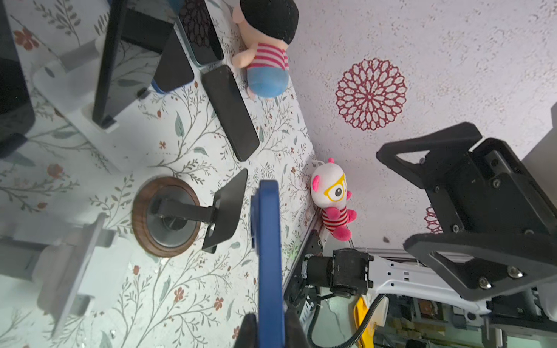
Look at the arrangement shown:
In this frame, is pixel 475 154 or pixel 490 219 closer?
pixel 490 219

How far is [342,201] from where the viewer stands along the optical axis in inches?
25.63

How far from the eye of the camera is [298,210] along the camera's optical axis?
1.990 ft

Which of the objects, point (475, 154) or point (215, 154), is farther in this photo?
point (215, 154)

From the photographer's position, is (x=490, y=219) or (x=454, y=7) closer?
(x=490, y=219)

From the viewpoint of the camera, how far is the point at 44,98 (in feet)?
0.745

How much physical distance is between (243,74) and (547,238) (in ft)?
1.497

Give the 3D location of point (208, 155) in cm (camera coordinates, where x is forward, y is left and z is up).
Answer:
(38.6, 10.9, 2.6)

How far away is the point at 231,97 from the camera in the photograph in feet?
1.428

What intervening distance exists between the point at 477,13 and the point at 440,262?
1.813 feet

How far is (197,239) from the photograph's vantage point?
348 millimetres

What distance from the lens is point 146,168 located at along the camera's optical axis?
30.1 centimetres

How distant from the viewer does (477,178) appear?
0.700 feet

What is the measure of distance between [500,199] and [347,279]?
1.165ft

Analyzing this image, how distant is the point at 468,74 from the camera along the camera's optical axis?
0.557m

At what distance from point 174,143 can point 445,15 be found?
57.3cm

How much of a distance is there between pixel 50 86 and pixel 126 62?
10.4 centimetres

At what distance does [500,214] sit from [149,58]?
0.300 m

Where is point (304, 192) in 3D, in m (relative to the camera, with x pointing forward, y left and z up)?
(0.647, -0.064, -0.044)

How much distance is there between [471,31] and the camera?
1.714 ft

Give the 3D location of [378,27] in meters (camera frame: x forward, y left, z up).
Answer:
(0.581, -0.223, 0.307)

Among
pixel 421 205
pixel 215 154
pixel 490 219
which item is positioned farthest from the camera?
pixel 421 205

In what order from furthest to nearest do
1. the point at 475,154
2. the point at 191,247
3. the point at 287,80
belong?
the point at 287,80
the point at 191,247
the point at 475,154
